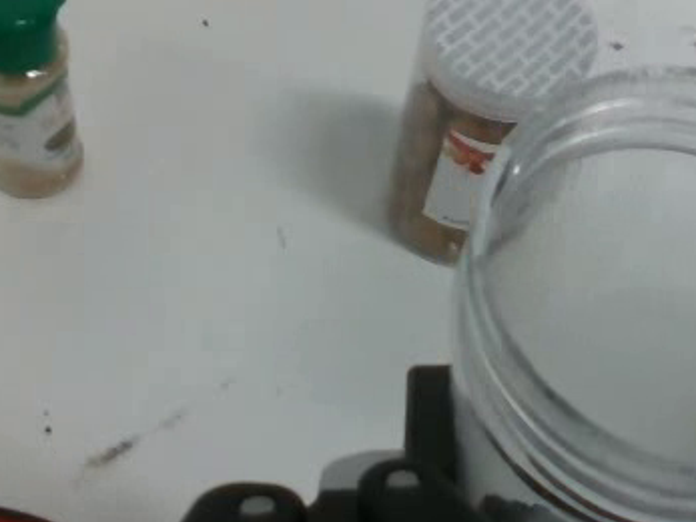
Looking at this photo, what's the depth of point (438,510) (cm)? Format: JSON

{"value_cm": 13.6}

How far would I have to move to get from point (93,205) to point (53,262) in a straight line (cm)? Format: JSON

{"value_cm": 3.1}

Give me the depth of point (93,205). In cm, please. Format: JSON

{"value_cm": 51.7}

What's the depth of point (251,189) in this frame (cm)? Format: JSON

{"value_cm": 52.9}

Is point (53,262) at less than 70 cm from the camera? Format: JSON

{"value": true}

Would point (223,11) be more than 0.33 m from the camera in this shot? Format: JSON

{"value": true}

